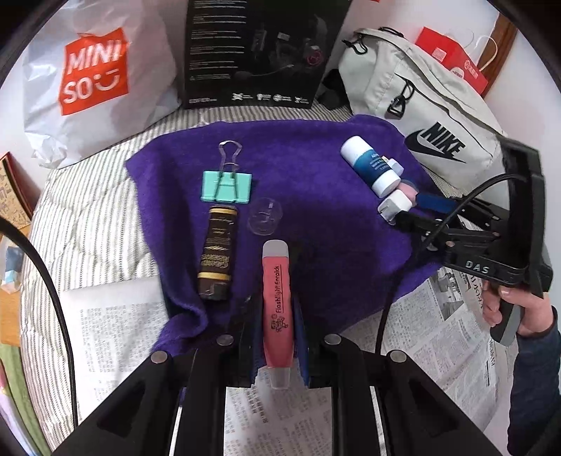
What's the depth of point column 316, row 98 in this frame? Give it in inches.

Roughly 13.7 inches from the viewpoint.

Tell me how far into the scene point column 354, row 187 sits, measured from the camera. Give it in inches.

The camera is 9.1 inches from point column 354, row 187.

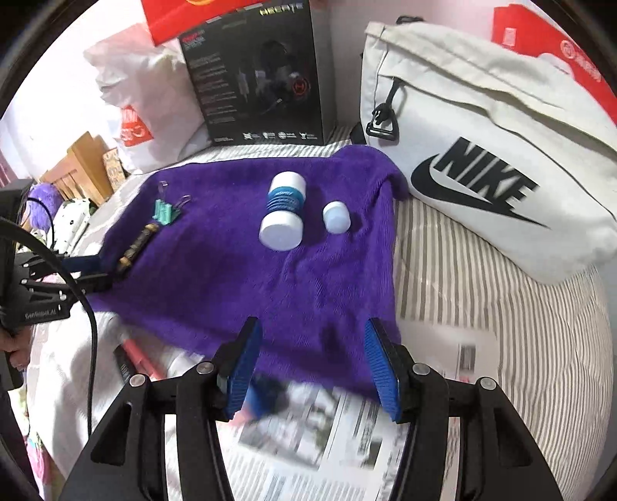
What's the depth of point column 160, row 158 in this frame? Give it in inches.

Roughly 13.4 inches from the viewpoint.

Tell me how far into the scene point column 231, row 253 sits, measured from the camera. Give it in inches.

The camera is 8.7 inches from point column 231, row 253.

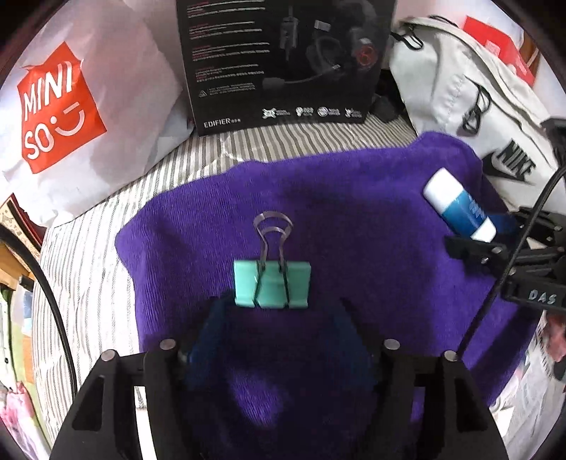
What's the depth of point column 253, row 369 in this frame? Give it in inches.

Roughly 4.2 inches from the viewpoint.

Tell me how far into the scene point column 145, row 338 sits, measured from the camera. Give it in inches.

The camera is 3.4 inches from point column 145, row 338.

